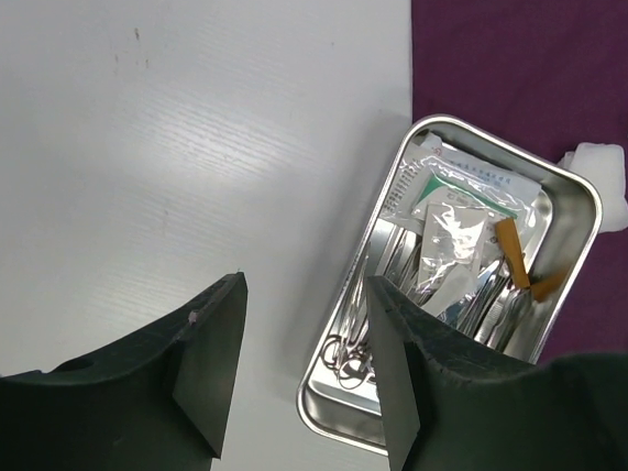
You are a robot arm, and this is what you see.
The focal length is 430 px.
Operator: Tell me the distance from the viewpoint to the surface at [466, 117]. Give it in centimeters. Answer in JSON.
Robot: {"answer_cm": 32.9}
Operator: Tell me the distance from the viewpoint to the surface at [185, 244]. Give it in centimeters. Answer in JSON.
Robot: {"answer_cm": 32.1}
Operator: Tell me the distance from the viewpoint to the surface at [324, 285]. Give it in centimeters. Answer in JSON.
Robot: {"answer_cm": 33.4}
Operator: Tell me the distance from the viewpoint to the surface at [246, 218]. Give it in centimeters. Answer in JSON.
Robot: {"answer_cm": 32.3}
